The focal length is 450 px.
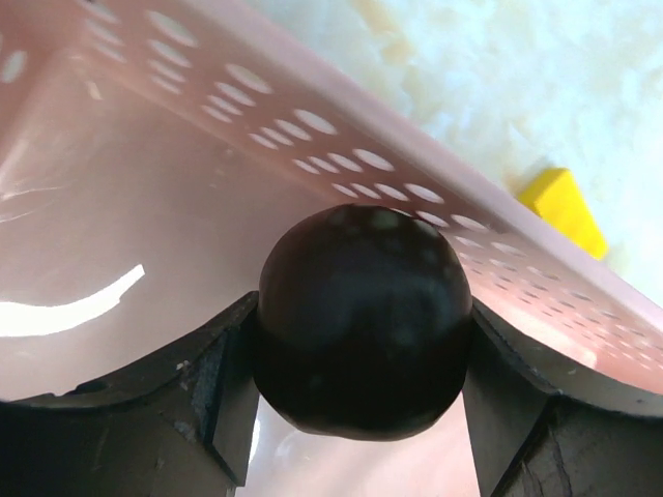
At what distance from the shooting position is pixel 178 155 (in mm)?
146

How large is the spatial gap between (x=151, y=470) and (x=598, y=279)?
0.115 metres

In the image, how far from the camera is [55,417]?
4.8 cm

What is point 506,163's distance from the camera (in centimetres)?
19.3

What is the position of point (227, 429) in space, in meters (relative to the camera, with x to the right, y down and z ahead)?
(-0.024, 0.042, 0.105)

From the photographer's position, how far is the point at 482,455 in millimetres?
111

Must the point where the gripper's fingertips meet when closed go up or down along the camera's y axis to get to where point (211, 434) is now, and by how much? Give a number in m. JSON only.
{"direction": "down", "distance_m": 0.019}

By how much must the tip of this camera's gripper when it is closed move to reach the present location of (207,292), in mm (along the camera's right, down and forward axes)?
(-52, -4, 8)

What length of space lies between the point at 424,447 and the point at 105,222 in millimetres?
161

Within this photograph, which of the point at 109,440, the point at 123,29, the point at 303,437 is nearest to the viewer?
the point at 109,440

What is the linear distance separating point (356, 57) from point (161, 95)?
2.74 inches

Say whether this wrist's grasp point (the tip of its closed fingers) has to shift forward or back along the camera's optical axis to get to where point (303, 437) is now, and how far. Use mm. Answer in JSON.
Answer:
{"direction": "forward", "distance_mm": 31}

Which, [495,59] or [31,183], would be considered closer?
[31,183]

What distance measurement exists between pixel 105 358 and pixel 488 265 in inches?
5.23

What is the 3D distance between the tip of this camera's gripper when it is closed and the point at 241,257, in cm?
4.5

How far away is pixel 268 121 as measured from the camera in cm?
12.2

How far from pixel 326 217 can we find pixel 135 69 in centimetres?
7.2

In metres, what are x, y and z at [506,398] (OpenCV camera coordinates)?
(0.037, 0.031, 0.092)

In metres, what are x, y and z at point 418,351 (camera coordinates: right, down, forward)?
(0.021, 0.024, 0.105)

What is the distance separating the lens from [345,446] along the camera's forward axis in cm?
18.7

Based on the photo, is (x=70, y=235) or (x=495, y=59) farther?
(x=495, y=59)

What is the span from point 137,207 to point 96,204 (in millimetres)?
11

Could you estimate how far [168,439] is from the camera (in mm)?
75

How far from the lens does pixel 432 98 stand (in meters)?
0.176

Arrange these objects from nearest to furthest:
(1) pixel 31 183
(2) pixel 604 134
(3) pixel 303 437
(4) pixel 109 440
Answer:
(4) pixel 109 440
(1) pixel 31 183
(3) pixel 303 437
(2) pixel 604 134

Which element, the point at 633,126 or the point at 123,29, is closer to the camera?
the point at 123,29

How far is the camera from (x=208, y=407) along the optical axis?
0.304ft
